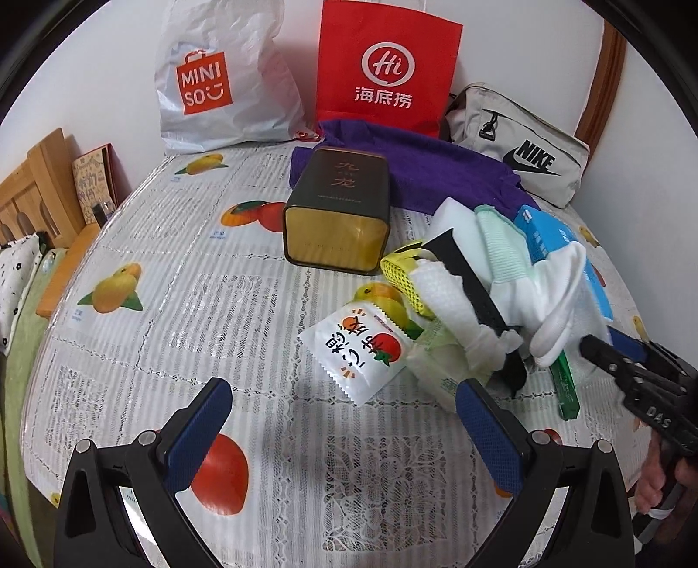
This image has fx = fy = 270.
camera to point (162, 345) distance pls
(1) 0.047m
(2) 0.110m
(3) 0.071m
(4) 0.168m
(4)
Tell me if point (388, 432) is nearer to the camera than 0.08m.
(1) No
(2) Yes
(1)
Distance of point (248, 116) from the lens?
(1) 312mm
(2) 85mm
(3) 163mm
(1)
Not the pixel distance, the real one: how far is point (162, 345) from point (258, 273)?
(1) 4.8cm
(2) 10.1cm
(2)
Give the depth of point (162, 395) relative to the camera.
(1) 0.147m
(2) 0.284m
(1)
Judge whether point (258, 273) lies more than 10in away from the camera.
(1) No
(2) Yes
(1)
